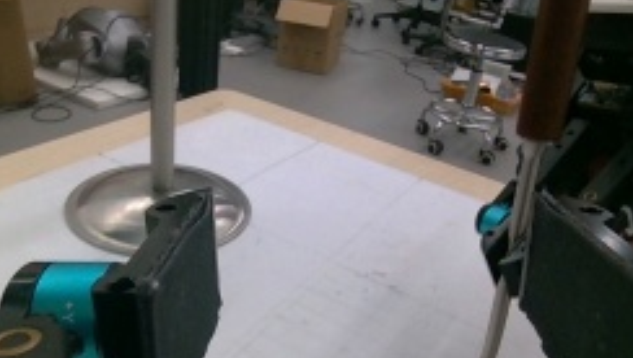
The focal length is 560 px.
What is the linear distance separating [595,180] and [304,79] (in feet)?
9.057

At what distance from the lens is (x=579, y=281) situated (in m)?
0.084

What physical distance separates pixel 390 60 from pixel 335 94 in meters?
0.888

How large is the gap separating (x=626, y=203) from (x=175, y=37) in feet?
1.002

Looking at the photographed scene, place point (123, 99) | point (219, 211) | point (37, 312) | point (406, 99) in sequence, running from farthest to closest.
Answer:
point (406, 99), point (123, 99), point (219, 211), point (37, 312)

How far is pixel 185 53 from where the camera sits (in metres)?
1.440

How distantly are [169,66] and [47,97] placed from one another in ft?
6.794

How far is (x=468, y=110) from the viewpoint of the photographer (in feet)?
8.598

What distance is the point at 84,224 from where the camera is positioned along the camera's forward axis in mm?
420

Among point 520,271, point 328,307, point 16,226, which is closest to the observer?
point 520,271

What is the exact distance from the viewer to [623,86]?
10.07 inches

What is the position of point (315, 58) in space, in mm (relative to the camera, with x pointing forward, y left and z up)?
(2987, 7, 632)

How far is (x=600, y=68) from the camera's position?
0.250 metres

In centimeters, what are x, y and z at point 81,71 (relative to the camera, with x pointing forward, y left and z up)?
(240.0, 99.9, 45.7)

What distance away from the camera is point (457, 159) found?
227.5cm

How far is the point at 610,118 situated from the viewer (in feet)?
0.839

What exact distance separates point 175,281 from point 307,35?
9.733 feet

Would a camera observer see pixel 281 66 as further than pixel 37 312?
Yes

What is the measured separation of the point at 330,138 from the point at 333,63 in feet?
8.178

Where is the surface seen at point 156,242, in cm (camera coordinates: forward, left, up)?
(8.1, 2.3, -0.9)

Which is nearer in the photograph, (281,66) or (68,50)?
(68,50)

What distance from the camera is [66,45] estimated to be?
93.49 inches

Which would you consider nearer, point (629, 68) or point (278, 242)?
point (629, 68)
